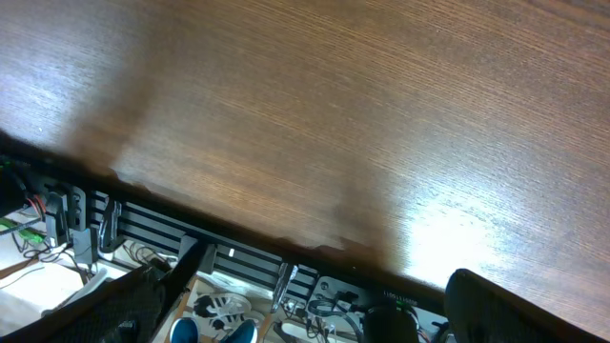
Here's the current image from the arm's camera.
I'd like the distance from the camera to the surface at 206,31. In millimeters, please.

300 millimeters

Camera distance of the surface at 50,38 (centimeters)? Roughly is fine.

33 centimeters

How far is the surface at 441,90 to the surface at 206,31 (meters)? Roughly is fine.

0.23 meters

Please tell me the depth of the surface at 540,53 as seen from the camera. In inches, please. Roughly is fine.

11 inches

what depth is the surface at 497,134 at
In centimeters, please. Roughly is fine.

30 centimeters

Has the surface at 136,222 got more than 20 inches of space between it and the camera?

No

